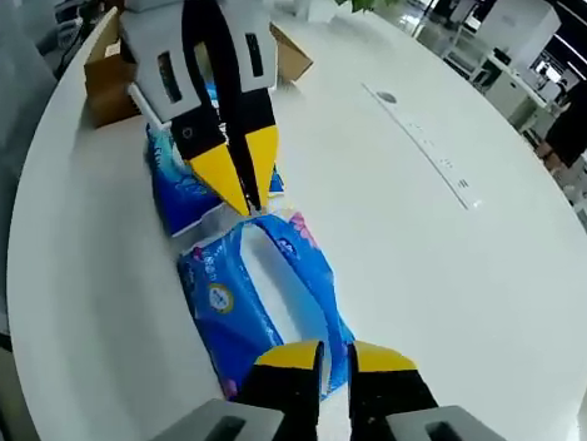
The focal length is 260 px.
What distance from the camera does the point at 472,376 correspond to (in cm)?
18.8

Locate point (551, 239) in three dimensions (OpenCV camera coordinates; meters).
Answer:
(0.521, 0.044, 0.347)

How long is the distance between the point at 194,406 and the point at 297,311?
11.3cm

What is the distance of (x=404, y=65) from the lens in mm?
586

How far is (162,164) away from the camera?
0.693 feet

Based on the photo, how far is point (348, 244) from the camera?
0.246 m

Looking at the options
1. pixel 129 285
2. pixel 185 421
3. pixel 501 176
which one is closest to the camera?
pixel 185 421

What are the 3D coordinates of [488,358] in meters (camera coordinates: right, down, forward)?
(0.205, 0.155, 0.200)

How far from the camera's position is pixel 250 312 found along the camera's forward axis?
138 mm

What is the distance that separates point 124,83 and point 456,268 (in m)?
0.443

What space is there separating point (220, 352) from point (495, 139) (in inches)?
27.76

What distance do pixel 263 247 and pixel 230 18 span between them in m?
0.133

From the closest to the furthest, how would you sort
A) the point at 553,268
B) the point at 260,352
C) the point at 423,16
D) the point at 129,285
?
the point at 260,352, the point at 129,285, the point at 553,268, the point at 423,16

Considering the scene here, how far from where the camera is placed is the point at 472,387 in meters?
0.181

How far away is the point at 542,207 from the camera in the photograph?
0.402 metres

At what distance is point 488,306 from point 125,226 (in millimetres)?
393

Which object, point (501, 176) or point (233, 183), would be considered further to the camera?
point (501, 176)

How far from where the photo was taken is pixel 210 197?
205 mm

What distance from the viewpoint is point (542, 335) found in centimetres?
22.4

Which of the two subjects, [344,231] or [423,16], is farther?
[423,16]

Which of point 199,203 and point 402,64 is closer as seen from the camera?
point 199,203

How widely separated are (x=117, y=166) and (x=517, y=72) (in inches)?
222.34

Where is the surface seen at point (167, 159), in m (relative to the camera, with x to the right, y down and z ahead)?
(-0.116, -0.053, 0.216)
